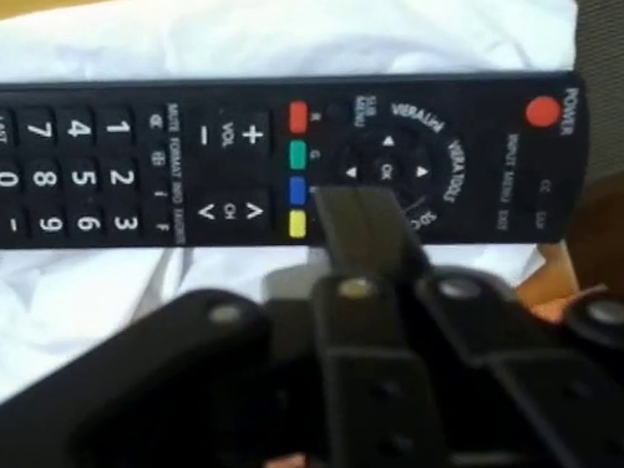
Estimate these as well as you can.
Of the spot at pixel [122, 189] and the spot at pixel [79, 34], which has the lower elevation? The spot at pixel [79, 34]
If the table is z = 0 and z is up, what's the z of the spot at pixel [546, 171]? 0.026 meters
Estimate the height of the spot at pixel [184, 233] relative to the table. 0.019 meters
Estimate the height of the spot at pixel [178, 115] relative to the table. 0.019 meters
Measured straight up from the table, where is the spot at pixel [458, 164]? 0.026 meters
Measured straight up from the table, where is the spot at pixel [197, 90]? 0.018 meters
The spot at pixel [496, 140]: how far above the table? 0.025 meters
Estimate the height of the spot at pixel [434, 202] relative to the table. 0.025 meters
